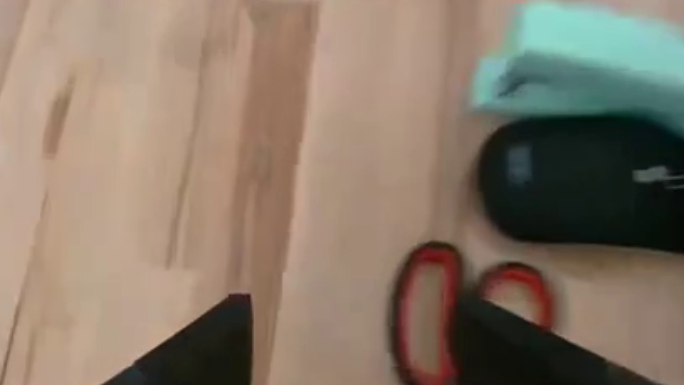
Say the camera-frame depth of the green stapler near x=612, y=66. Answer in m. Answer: 0.243 m
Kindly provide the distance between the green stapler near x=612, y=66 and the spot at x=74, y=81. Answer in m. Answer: 0.275 m
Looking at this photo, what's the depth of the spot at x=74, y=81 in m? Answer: 0.305 m
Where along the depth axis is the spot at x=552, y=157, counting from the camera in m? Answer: 0.250 m
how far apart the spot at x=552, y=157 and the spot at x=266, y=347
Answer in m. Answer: 0.156 m
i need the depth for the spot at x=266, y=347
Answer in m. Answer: 0.252 m
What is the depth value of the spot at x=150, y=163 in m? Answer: 0.286 m
